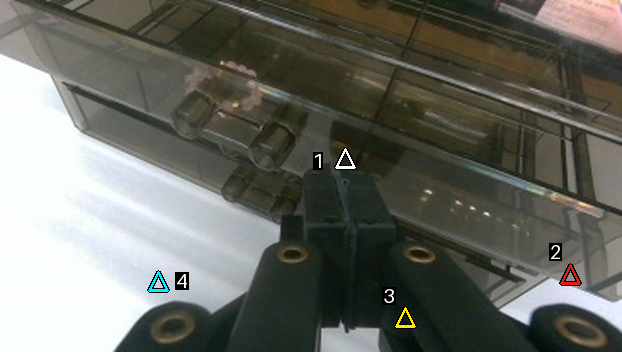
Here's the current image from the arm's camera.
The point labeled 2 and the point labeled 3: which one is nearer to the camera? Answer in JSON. {"answer": "point labeled 3"}
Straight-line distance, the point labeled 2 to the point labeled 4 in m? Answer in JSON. {"answer_m": 0.15}
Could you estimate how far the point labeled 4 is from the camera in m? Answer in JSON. {"answer_m": 0.16}
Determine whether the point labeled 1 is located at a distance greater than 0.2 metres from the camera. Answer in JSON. {"answer": false}
